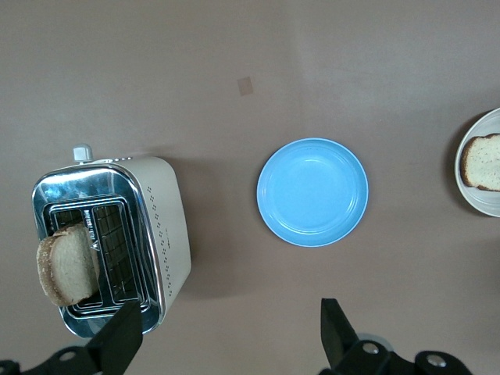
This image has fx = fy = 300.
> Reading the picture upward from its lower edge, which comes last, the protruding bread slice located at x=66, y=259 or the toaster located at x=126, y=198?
the toaster
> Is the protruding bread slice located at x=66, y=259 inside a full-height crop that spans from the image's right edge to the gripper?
no
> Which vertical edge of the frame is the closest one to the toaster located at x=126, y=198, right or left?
left
